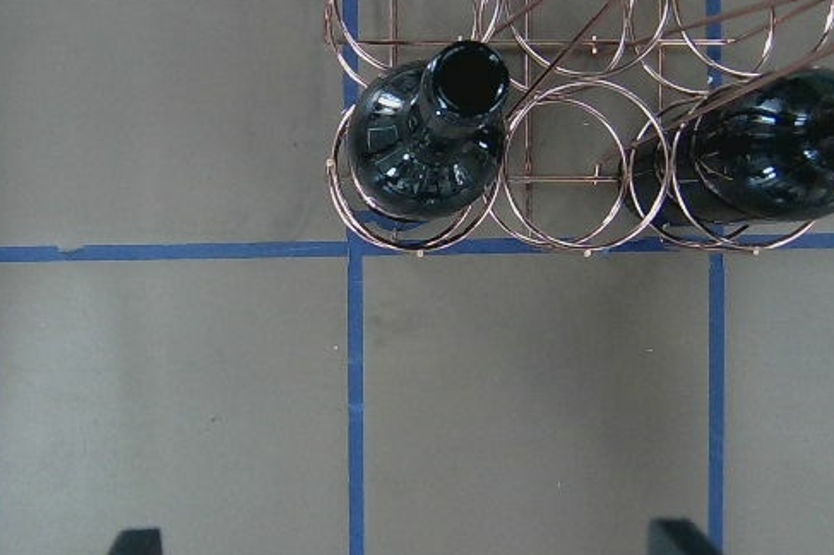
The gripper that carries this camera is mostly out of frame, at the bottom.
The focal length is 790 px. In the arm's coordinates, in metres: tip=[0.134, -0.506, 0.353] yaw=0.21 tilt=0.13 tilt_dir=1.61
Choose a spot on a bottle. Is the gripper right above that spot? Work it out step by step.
Bottle: at (434, 103)
Where the gripper would land: (351, 355)
Offset right in the picture ≈ 0.021 m
Offset up in the picture ≈ 0.110 m
Picture right, in the arm's axes = (cos(yaw), sin(yaw)) = (cos(0.21), sin(0.21)) = (0.978, 0.208)
Picture up, in the arm's axes = (-sin(yaw), cos(yaw)) = (-0.208, 0.978)
Move = offset right * picture right + offset up * picture up = 0.021 * (0.978, 0.208) + 0.110 * (-0.208, 0.978) = (-0.002, 0.112) m
Target = tip + move = (0.134, -0.506) + (-0.002, 0.112) = (0.132, -0.394) m
Distance to move = sqrt((-0.002)^2 + 0.112^2) = 0.112 m
Lined up (within 0.02 m)? 0.112 >= 0.02, so no
